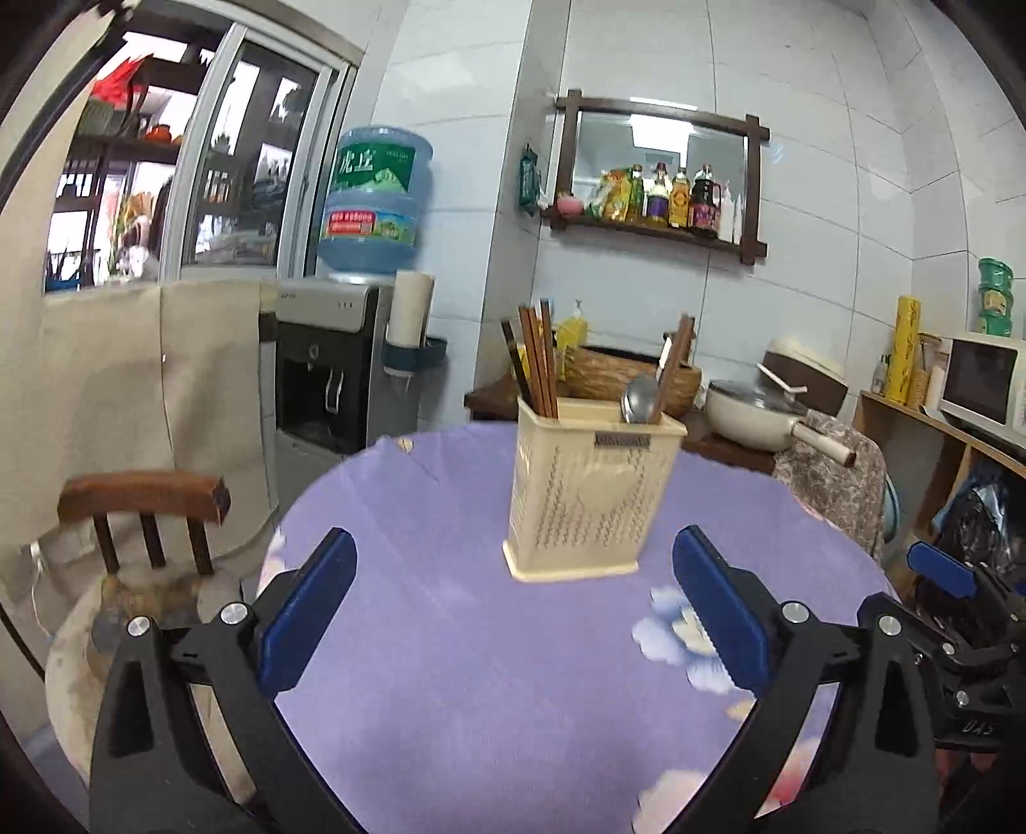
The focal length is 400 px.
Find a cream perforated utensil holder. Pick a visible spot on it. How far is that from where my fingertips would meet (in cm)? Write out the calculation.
Where the fingertips would meet: pixel (512, 517), depth ≈ 13.1 cm
Cream perforated utensil holder: pixel (589, 476), depth ≈ 31.4 cm
Ahead = object depth - fingertip depth = 31.4 - 13.1 = 18.3 cm
Right of the fingertips ≈ 6.2 cm
Down from the fingertips ≈ 1.5 cm
Total distance = √(ahead² + right² + down²) = √(18.3² + 6.2² + 1.5²) = 19.4 cm
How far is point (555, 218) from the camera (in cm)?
121.0
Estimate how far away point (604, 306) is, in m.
1.282
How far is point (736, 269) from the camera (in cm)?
110.5
